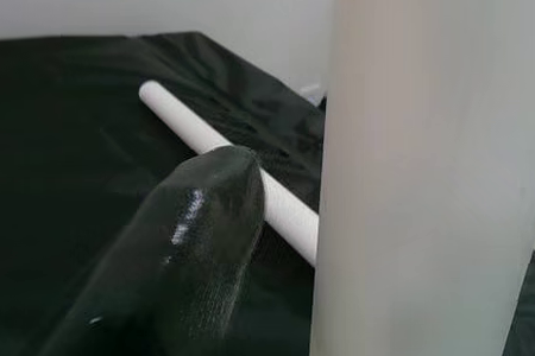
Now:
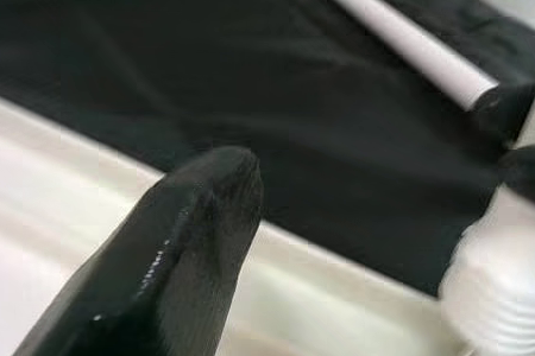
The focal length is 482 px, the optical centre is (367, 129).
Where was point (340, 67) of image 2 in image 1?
hidden
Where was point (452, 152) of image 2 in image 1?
[276, 305]
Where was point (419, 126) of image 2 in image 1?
[240, 275]
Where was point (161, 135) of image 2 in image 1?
out of view
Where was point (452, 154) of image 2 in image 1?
[275, 308]
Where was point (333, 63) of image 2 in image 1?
hidden
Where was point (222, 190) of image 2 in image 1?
on the gripper
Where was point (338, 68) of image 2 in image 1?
hidden
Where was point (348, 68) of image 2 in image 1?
hidden
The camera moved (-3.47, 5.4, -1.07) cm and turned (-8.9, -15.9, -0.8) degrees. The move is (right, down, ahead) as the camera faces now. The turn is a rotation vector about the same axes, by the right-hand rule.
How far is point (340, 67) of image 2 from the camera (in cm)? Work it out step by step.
Same point in image 1: hidden, so can't triangulate
Depth ≈ 44.4 cm
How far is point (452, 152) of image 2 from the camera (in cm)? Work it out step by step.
Same point in image 1: (276, 305)
Lens distortion: small
Corrected for the turn = (276, 305) rotated by (8.9, 15.9, 0.8) degrees = (410, 222)
Disparity in y = 222 - 152 = 70 px
Pixels from centre = 222 - 129 = 93 px
Depth = (focal length × move down - pixels from centre × move ahead) / disparity = (482 × 5.4 - 93 × (-1.07)) / 70 = (2602.8 - (-99.51)) / 70 = 2702.31 / 70 = 38.6 cm
